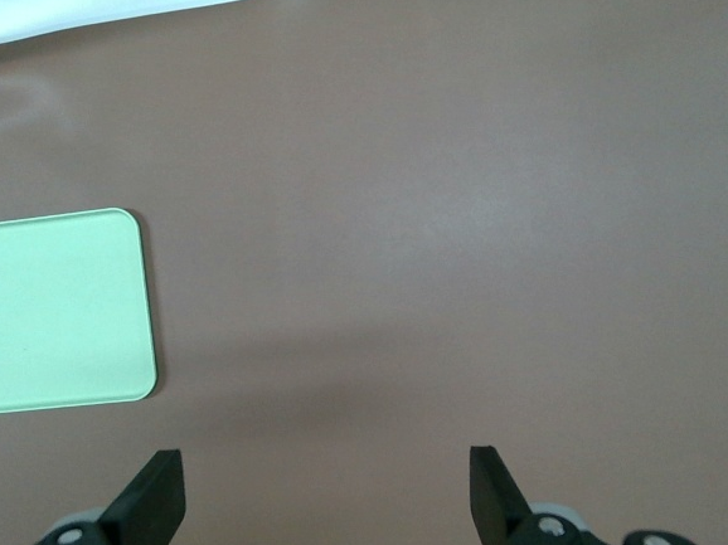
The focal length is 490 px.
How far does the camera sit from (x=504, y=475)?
0.418ft

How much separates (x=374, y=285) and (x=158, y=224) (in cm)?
30.9

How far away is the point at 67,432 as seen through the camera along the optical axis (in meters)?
0.681

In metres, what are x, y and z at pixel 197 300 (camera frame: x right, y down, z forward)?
(-0.228, 0.038, 0.664)

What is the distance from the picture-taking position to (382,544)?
652 mm

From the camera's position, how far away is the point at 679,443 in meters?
0.623

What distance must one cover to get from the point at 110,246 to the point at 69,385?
207 millimetres

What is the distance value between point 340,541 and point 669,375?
0.486 metres

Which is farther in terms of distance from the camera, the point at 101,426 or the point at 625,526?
the point at 101,426

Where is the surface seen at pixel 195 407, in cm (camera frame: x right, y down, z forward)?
(-23.2, 18.6, 66.7)

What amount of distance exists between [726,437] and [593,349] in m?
0.200

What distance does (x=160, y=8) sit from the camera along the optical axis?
2.148ft

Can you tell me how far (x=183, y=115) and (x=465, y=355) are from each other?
0.498m

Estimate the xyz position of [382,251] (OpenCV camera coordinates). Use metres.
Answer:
(0.024, -0.028, 0.645)

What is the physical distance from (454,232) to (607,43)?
30.7 cm

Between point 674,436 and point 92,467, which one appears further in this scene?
point 92,467

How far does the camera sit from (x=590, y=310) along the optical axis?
627mm

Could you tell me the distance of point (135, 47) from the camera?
2.174 feet

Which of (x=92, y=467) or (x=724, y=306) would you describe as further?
(x=92, y=467)

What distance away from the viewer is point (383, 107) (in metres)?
0.641

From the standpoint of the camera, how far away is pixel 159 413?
67.1 cm
